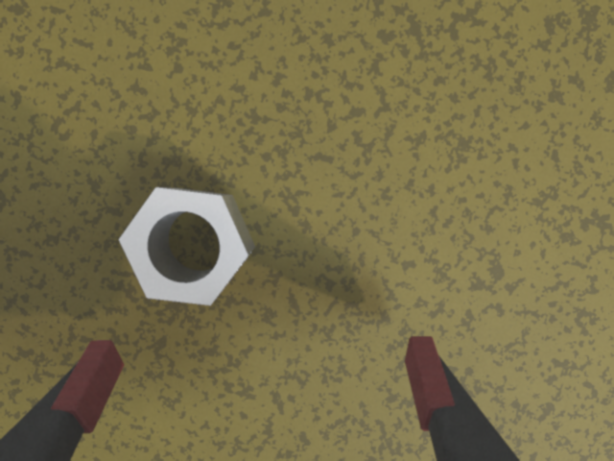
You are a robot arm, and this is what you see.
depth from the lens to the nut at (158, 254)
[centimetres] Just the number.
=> 11.3
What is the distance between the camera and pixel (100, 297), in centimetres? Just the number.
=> 12.4
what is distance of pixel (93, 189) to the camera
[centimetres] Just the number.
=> 12.1
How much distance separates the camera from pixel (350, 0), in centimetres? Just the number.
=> 11.5
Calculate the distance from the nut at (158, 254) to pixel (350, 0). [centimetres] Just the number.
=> 9.9
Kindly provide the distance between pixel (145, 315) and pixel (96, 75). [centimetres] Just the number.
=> 7.9
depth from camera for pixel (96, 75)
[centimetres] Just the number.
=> 11.7
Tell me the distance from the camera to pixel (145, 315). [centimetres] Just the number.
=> 12.5
